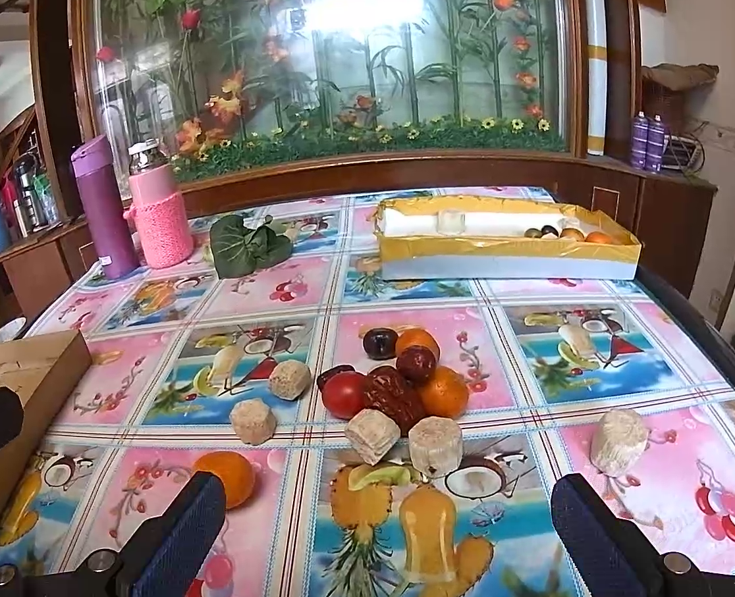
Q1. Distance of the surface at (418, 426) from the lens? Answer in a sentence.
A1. From the viewpoint of this photo, the surface at (418, 426) is 21.3 cm away.

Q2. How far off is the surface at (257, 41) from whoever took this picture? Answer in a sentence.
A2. The image puts the surface at (257, 41) at a depth of 118.5 cm.

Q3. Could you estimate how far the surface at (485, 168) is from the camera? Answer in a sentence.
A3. From the lens, the surface at (485, 168) is about 131.0 cm away.

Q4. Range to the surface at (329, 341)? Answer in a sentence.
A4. The surface at (329, 341) has a depth from the camera of 33.0 cm.

